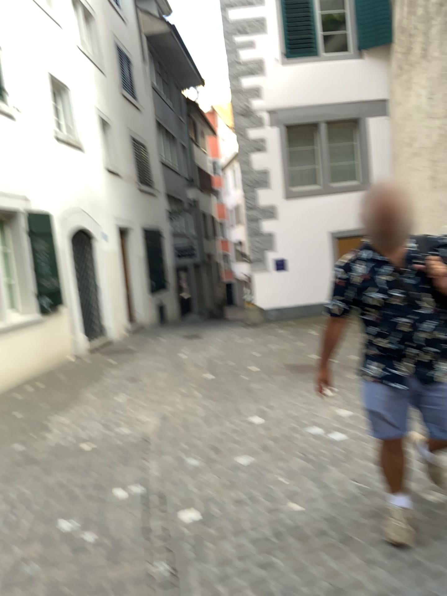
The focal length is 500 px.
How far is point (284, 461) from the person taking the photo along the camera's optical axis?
11.1ft

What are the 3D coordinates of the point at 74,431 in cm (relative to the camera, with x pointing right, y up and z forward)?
(-144, -136, 483)

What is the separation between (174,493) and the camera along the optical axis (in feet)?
10.5

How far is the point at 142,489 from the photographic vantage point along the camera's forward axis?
336 cm

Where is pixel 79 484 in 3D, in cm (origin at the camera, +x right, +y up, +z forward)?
(-102, -138, 354)

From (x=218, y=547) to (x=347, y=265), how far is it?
155cm

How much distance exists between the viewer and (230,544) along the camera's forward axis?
8.22ft

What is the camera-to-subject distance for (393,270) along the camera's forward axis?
2.26 metres

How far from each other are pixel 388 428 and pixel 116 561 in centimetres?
151

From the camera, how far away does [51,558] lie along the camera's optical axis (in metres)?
2.58

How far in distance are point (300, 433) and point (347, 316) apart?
1736mm

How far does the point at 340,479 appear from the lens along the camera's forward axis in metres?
2.99

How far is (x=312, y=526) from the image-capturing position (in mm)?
2535

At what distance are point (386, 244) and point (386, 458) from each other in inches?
57.3

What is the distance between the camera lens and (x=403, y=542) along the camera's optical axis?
7.42 ft

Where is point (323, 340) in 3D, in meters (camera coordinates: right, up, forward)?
(0.51, -0.25, 2.51)
